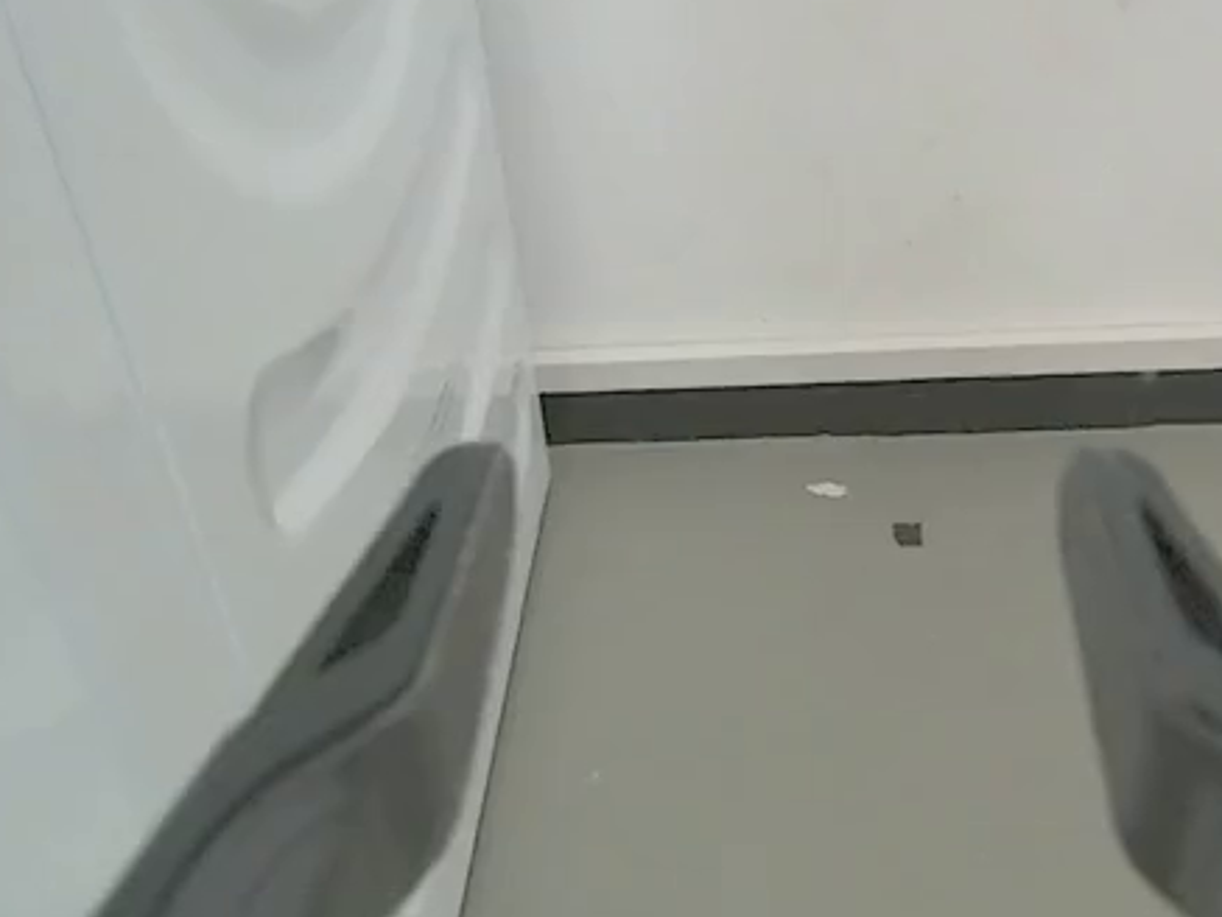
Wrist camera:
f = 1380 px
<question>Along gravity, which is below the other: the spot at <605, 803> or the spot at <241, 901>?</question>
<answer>The one that's lower is the spot at <605, 803>.</answer>
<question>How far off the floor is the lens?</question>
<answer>The lens's height over the floor is 21.6 inches.</answer>
